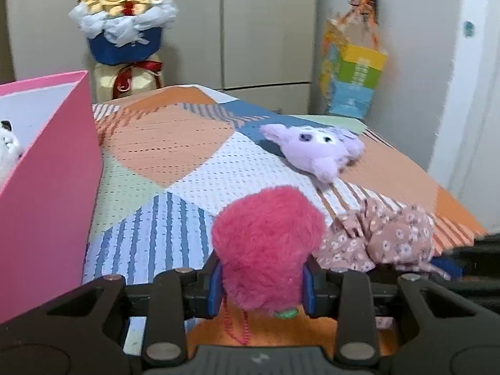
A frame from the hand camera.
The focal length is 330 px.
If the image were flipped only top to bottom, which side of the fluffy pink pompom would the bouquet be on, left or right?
left

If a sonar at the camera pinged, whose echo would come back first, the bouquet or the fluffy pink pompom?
the fluffy pink pompom

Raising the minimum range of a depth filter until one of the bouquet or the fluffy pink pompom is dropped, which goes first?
the fluffy pink pompom

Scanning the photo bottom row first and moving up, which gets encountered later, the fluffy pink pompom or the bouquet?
the bouquet

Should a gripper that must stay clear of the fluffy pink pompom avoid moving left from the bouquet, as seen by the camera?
no

